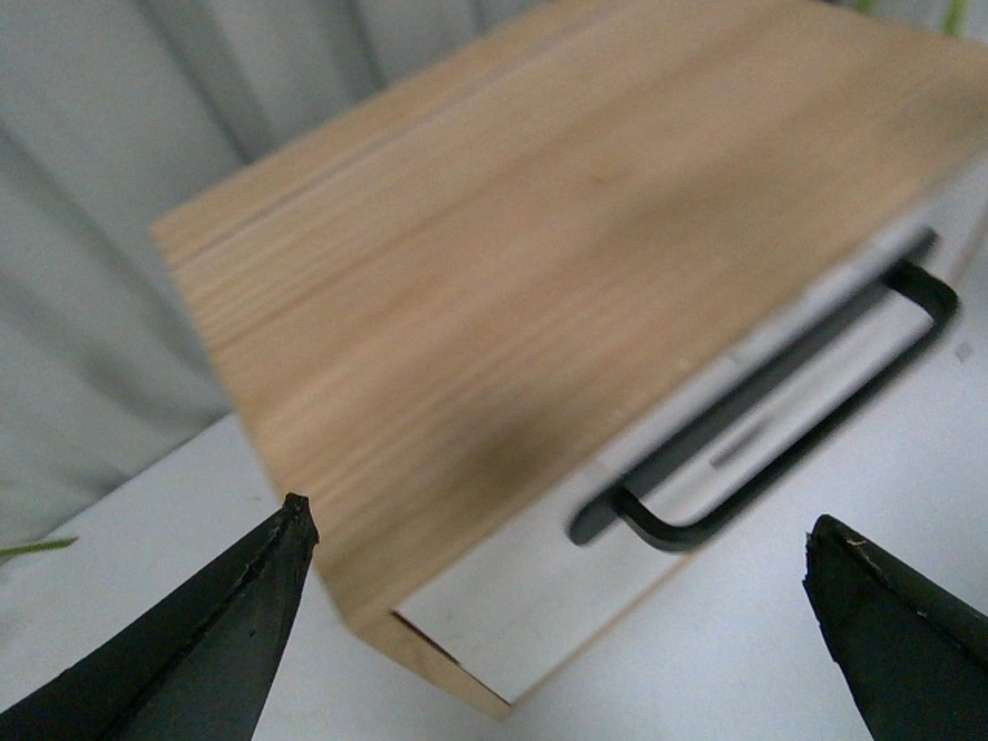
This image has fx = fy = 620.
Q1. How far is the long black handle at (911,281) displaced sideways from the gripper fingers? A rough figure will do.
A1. right by 0.17 m

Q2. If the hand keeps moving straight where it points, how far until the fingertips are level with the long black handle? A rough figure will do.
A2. 0.17 m

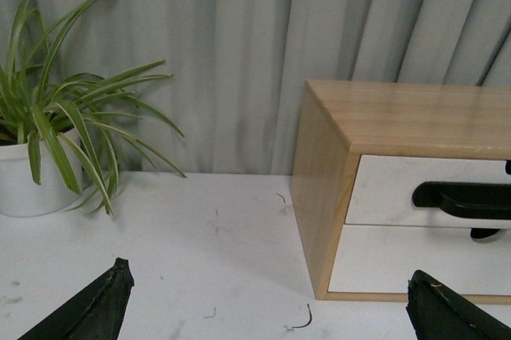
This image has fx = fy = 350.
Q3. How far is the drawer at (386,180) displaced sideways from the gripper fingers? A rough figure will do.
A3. right by 0.14 m

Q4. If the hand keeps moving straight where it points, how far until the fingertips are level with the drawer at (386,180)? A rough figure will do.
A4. 0.22 m

